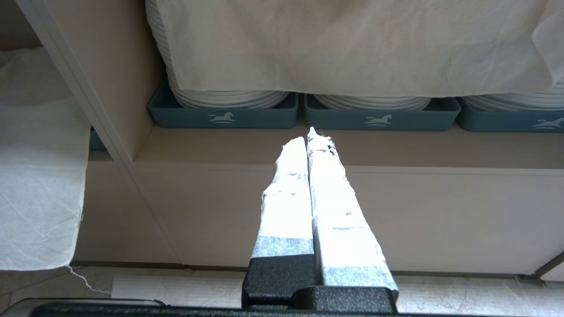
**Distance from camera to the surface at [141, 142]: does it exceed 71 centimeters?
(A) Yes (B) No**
B

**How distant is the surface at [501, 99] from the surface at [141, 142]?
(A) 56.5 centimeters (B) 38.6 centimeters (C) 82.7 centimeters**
A

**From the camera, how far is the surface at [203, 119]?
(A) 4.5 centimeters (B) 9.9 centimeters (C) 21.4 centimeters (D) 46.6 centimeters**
D

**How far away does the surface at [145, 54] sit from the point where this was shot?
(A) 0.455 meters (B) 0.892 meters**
A

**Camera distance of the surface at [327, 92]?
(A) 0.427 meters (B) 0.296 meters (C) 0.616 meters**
A

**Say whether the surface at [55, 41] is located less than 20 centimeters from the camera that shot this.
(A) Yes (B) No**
B

